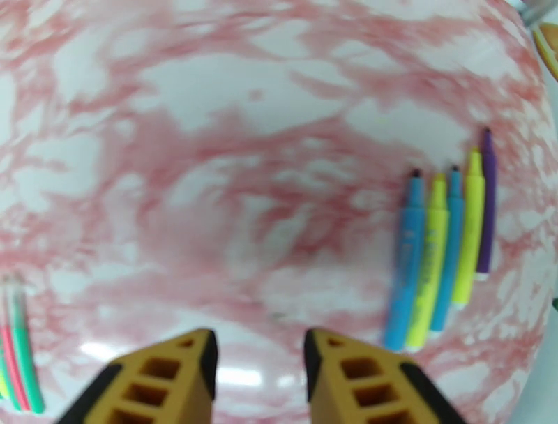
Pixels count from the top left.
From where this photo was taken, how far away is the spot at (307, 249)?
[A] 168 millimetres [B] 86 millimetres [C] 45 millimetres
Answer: A
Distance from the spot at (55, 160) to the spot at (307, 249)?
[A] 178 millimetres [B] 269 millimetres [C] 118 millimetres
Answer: A
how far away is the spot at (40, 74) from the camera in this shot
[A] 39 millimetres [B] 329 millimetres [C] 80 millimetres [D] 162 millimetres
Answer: D
